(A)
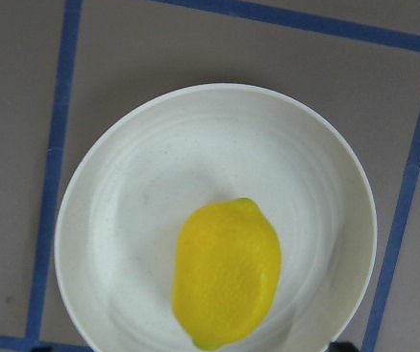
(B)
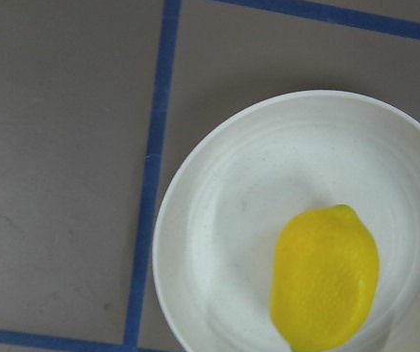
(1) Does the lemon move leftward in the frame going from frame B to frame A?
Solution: Yes.
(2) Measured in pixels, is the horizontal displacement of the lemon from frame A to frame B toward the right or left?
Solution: Right.
